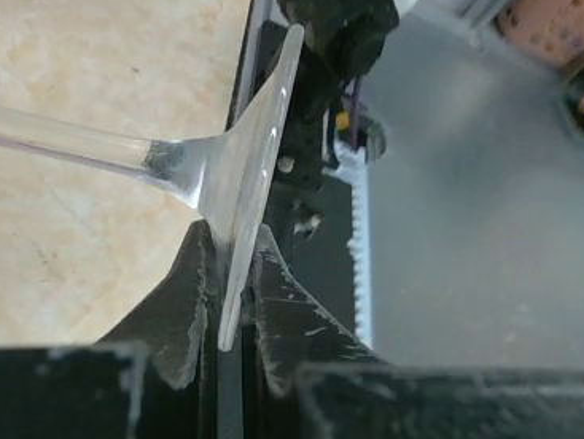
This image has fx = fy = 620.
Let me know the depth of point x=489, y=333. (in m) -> 0.518 metres
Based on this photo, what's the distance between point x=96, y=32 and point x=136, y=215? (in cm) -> 18.0 centimetres
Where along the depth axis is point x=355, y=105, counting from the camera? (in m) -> 0.584 metres
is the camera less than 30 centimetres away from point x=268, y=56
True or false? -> false
